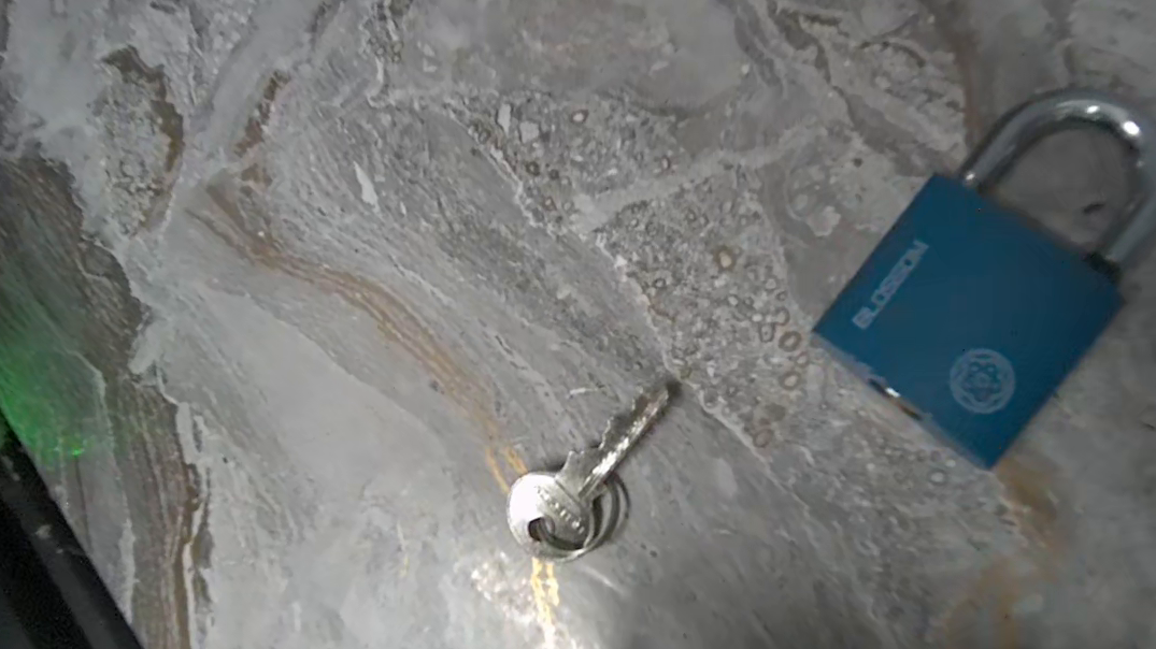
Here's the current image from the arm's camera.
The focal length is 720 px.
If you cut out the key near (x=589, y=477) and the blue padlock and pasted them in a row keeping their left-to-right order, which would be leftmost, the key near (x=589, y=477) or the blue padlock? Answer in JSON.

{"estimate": "the key"}

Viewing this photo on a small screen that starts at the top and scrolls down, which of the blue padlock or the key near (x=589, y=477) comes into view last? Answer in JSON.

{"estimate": "the key"}

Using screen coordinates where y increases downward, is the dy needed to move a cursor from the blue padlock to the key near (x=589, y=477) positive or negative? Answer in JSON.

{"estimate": "positive"}

